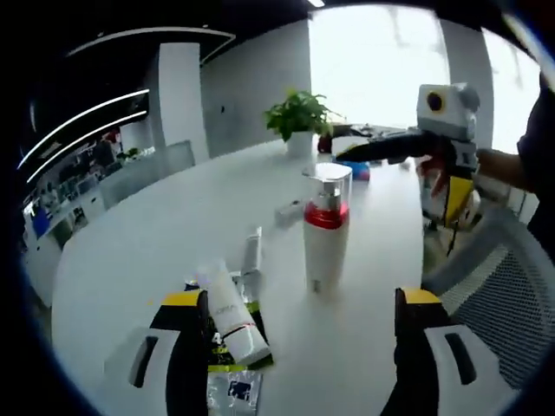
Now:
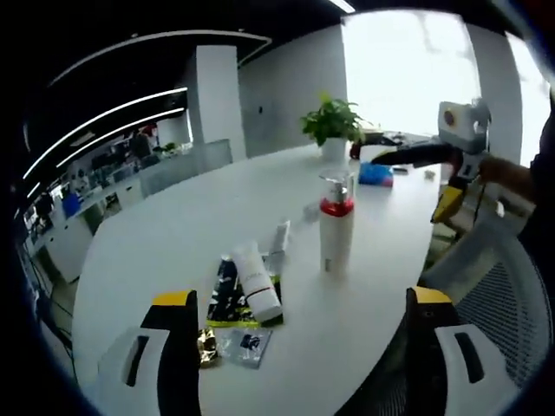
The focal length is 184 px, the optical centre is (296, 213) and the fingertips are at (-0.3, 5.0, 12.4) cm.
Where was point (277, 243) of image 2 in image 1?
[248, 259]
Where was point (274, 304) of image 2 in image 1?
[259, 347]
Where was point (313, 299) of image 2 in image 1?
[304, 328]
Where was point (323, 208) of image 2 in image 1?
[307, 215]
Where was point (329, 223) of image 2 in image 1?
[316, 233]
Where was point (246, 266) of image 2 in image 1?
[214, 292]
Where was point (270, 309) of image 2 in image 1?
[255, 353]
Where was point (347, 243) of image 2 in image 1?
[341, 255]
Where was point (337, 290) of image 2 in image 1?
[331, 316]
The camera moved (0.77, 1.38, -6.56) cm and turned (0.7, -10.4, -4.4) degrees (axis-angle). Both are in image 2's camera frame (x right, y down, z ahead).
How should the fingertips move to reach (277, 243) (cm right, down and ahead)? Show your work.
Same point in image 1: (248, 259)
Lens distortion: too large to triangulate
Depth ≈ 33.2 cm
Right of the camera = (x - centre x) * depth / focal length = (277 - 296) * 33.2 / 184 = -3.4 cm
Down from the camera = (y - centre y) * depth / focal length = (243 - 213) * 33.2 / 184 = 5.4 cm
From the fingertips = (right, down, depth) - fingertips = (-3.4, 5.4, 33.2) - (-0.3, 5.0, 12.4) = (-3.1, 0.4, 20.8) cm
Between the fingers? no
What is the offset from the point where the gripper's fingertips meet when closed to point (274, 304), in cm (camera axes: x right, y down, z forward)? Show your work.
Same point in image 1: (259, 347)
Lens distortion: too large to triangulate
Depth ≈ 21.1 cm
Right of the camera ≈ -2.8 cm
Down from the camera ≈ 11.6 cm
From the fingertips = (right, down, depth) - fingertips = (-2.8, 11.6, 21.1) - (-0.3, 5.0, 12.4) = (-2.5, 6.6, 8.7) cm
Between the fingers? no
